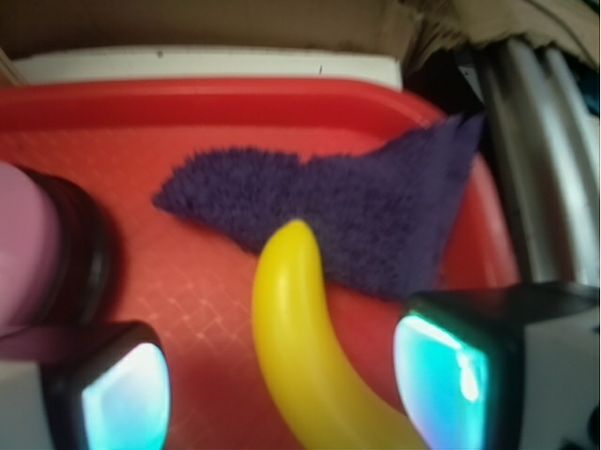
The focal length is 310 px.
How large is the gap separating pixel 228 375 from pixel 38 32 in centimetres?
23.0

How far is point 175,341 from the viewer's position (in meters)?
0.107

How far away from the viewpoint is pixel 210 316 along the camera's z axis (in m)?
0.111

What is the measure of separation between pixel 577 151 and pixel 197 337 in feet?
0.529

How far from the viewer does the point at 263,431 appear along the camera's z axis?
0.097 metres

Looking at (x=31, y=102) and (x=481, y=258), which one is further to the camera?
(x=31, y=102)

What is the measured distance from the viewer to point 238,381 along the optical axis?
0.336 ft

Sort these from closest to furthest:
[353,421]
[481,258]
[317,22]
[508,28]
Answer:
[353,421], [481,258], [508,28], [317,22]

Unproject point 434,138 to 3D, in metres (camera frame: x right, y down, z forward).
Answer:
(0.056, -0.034, 0.114)

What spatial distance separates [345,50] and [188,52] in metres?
0.091

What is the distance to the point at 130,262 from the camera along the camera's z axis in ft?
0.388

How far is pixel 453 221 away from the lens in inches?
4.35

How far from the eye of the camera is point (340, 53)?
0.570 ft

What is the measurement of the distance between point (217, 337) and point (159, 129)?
99 mm

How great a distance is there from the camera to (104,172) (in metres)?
0.135

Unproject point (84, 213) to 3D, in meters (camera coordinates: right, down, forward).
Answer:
(-0.072, -0.006, 0.108)

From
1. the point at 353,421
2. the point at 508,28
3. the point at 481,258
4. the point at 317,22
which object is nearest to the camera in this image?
the point at 353,421

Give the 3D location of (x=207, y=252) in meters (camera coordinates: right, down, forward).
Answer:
(-0.030, 0.009, 0.120)

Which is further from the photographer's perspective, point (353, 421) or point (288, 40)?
point (288, 40)

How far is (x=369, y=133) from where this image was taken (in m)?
0.141

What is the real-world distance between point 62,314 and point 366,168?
0.374 feet

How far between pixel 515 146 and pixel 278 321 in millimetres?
124

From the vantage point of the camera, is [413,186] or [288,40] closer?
[413,186]
